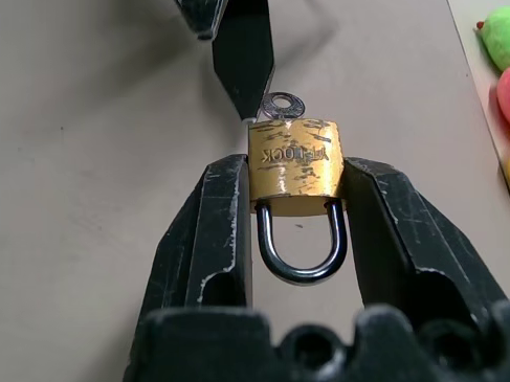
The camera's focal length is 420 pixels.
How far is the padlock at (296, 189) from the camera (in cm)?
9.7
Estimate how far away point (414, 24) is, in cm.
36.2
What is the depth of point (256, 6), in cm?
19.2
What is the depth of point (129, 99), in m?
0.18
